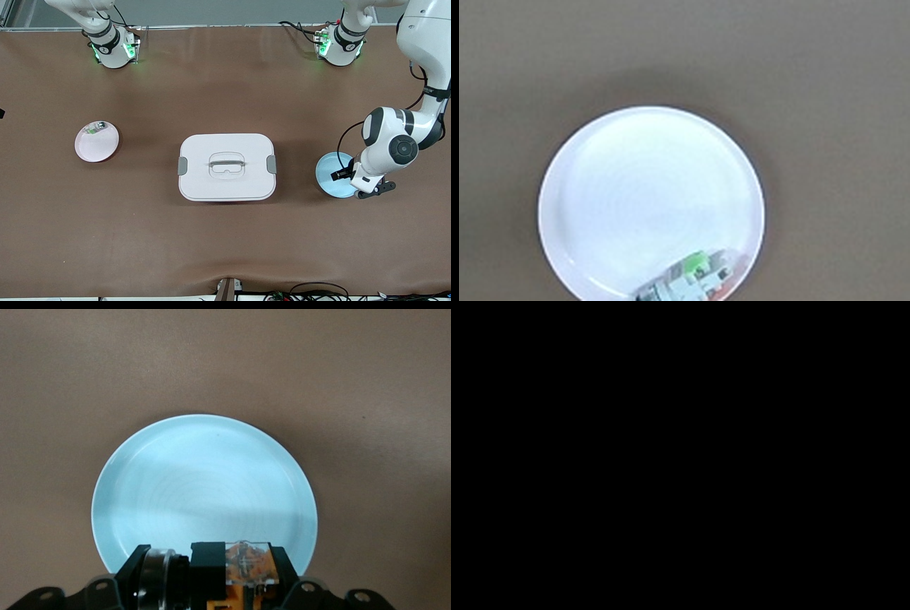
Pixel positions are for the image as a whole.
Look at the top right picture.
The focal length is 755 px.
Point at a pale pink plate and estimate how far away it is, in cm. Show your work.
Location: (634, 200)
Endpoints: (543, 248), (753, 171)
Span in the image = sqrt((753 - 543)^2 + (248 - 171)^2) = 224 px
Actual span: about 18.3 cm
Depth = focal length * actual span / span in the image = 755 * 18.3 / 224 = 61.7 cm
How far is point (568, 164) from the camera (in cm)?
61.4
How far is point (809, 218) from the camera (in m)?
0.629
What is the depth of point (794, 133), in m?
0.619
